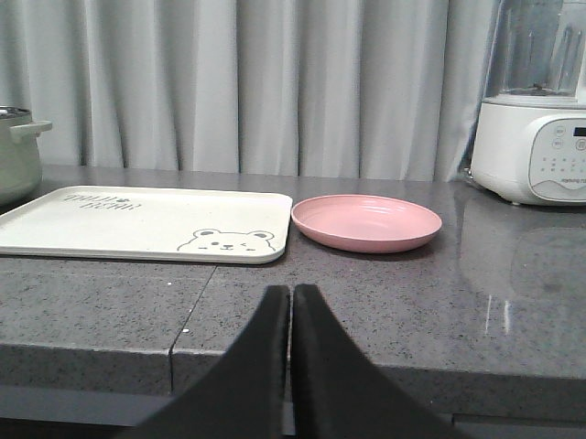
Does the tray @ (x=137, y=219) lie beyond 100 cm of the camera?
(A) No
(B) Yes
(A) No
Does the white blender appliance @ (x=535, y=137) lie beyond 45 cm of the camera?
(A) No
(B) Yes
(B) Yes
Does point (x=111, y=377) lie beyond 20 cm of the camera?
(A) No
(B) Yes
(B) Yes
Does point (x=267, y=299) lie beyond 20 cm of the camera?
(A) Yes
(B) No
(B) No
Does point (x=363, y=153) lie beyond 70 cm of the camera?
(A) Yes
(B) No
(A) Yes
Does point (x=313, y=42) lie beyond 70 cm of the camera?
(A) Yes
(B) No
(A) Yes
